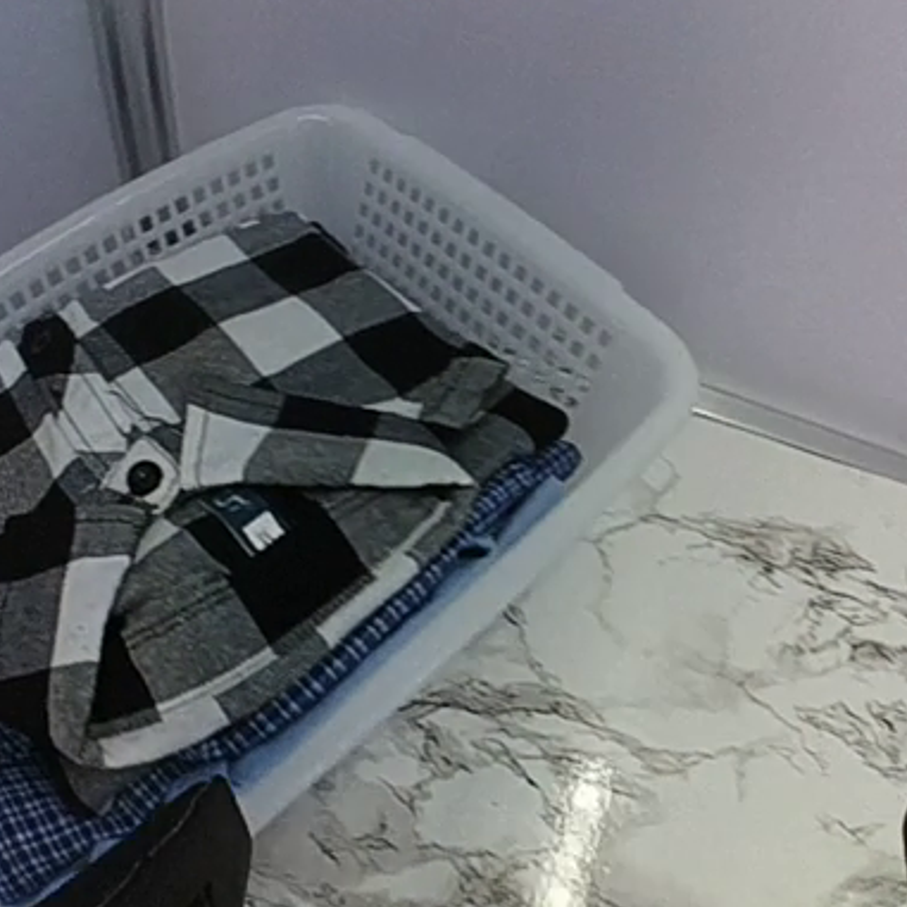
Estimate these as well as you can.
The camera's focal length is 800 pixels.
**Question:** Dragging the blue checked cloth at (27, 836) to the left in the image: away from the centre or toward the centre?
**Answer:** Away from the centre.

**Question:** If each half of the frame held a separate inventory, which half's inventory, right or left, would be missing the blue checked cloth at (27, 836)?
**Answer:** Right.

